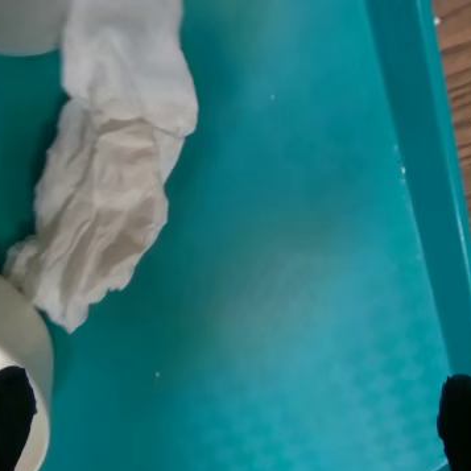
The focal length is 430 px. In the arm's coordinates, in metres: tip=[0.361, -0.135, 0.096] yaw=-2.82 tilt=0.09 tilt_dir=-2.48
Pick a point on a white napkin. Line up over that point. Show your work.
White napkin: pixel (128, 116)
Spot straight below the gripper: (215, 222)
Gap right in the image ≈ -0.029 m
Gap up in the image ≈ 0.048 m
Image right, in the arm's axes = (cos(yaw), sin(yaw)) = (cos(-2.82), sin(-2.82)) = (-0.949, -0.316)
Image up, in the arm's axes = (-sin(yaw), cos(yaw)) = (0.316, -0.949)
Move = gap right · image right + gap up · image up = -0.029 · (-0.949, -0.316) + 0.048 · (0.316, -0.949) = (0.043, -0.036) m
Target = tip + move = (0.361, -0.135) + (0.043, -0.036) = (0.404, -0.171) m
Distance to move = √(0.043² + (-0.036)²) = 0.056 m
Lined up already (within 0.02 m)? 0.056 ≥ 0.02, so no
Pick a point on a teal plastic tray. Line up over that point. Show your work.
Teal plastic tray: pixel (286, 331)
Spot straight below the gripper: (215, 222)
Gap right in the image ≈ 0.035 m
Gap up in the image ≈ -0.059 m
Image right, in the arm's axes = (cos(yaw), sin(yaw)) = (cos(-2.82), sin(-2.82)) = (-0.949, -0.316)
Image up, in the arm's axes = (-sin(yaw), cos(yaw)) = (0.316, -0.949)
Move = gap right · image right + gap up · image up = 0.035 · (-0.949, -0.316) + (-0.059) · (0.316, -0.949) = (-0.052, 0.045) m
Target = tip + move = (0.361, -0.135) + (-0.052, 0.045) = (0.309, -0.090) m
Distance to move = √((-0.052)² + 0.045²) = 0.069 m
Lined up already (within 0.02 m)? 0.069 ≥ 0.02, so no
